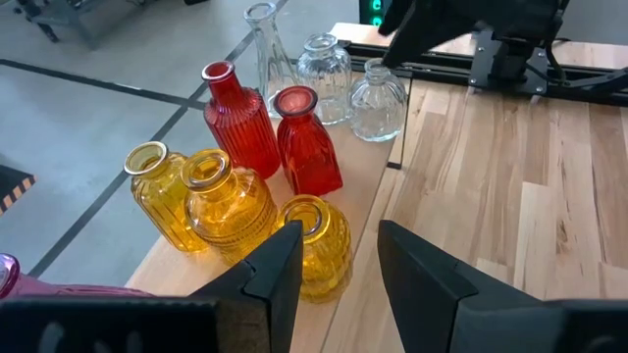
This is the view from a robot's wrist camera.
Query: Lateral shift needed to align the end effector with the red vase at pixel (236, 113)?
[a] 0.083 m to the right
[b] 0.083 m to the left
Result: b
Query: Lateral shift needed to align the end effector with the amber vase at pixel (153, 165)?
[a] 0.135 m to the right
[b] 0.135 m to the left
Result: b
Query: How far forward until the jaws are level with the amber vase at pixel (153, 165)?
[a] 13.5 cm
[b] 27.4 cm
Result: a
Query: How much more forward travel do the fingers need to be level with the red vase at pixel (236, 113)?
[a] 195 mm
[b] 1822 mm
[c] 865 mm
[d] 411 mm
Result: a
